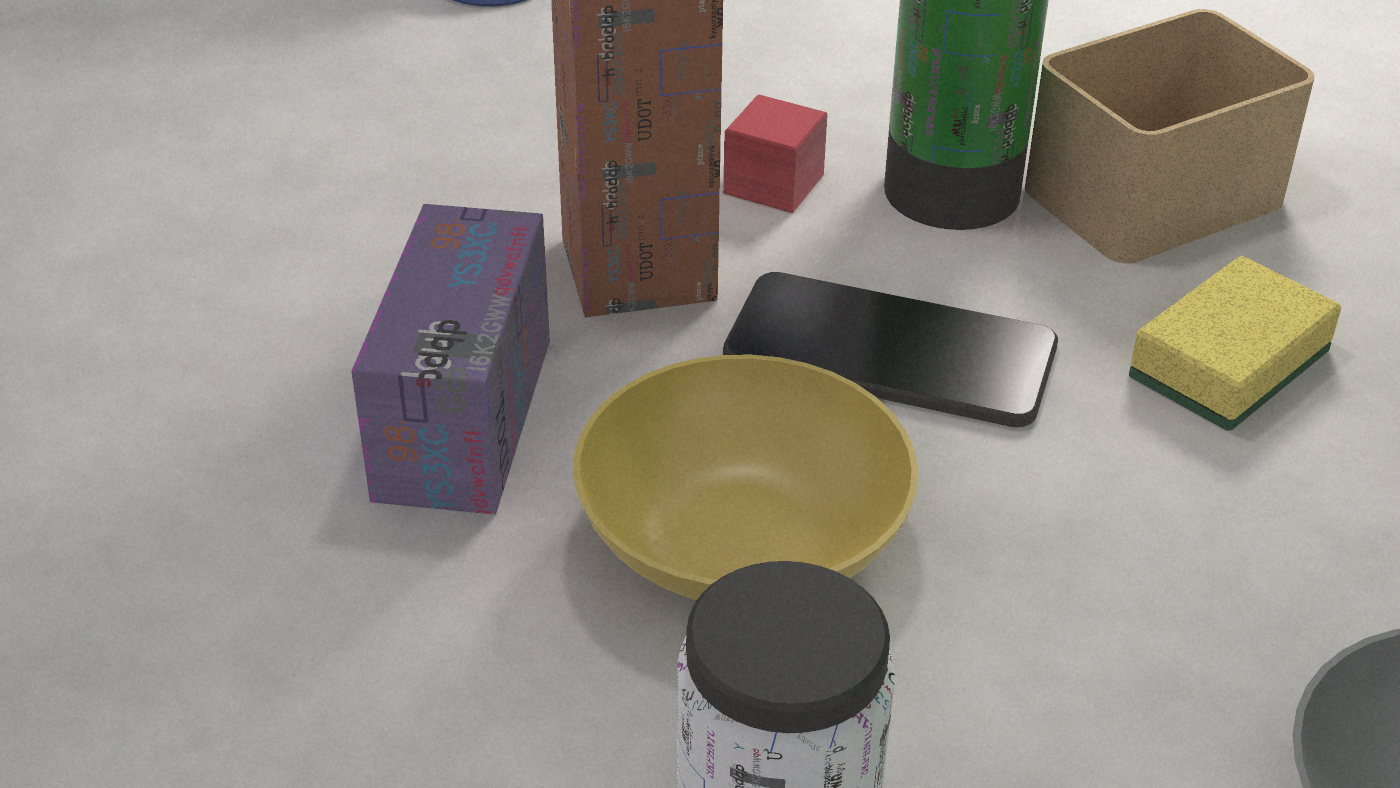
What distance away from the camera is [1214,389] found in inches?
35.21

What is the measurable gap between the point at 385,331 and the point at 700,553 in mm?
169

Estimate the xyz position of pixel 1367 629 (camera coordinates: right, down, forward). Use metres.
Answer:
(0.284, 0.100, 0.804)

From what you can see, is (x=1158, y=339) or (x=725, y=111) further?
(x=725, y=111)

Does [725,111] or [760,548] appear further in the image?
[725,111]

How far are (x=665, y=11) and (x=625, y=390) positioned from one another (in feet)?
0.571

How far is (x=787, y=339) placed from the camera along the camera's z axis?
93.9 cm

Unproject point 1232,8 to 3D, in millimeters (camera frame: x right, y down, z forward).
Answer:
(344, -249, 1220)

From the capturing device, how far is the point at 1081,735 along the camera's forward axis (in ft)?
2.490

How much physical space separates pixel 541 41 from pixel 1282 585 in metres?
0.585

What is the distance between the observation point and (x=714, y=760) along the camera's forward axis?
2.164 ft

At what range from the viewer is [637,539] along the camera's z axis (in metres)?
0.828

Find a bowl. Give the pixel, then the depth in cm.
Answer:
(743, 470), 87.1 cm

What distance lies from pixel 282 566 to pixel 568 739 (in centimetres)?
16.2

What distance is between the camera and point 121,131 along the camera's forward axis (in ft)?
3.594

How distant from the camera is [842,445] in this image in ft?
2.824

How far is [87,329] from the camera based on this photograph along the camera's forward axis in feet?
3.129

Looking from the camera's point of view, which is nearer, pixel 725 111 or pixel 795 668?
pixel 795 668

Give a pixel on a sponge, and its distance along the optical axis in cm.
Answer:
(1234, 342), 90.7 cm
